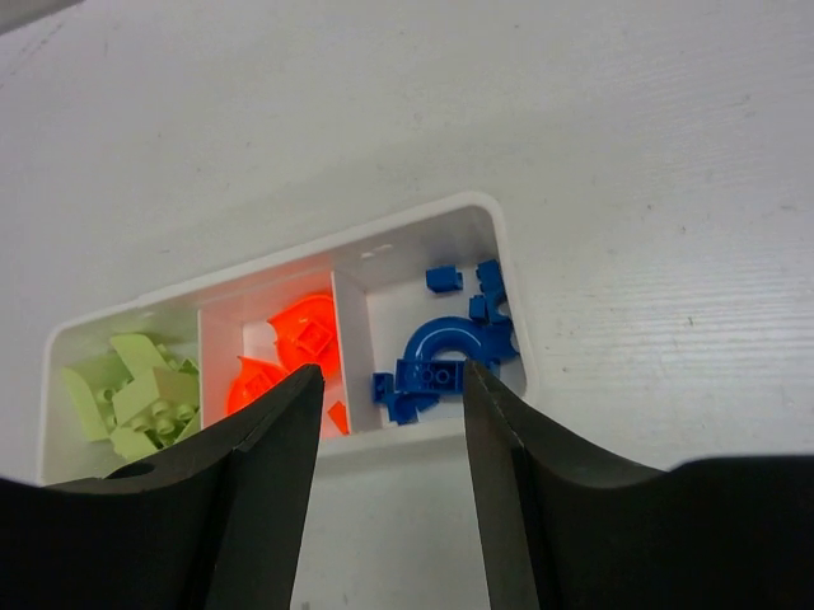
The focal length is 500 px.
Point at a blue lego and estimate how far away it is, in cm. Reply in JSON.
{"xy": [445, 278], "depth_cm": 25.4}
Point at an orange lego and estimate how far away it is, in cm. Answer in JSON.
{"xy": [307, 324], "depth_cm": 27.6}
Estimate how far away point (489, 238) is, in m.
0.237
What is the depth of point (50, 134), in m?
0.448
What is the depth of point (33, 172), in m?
0.444
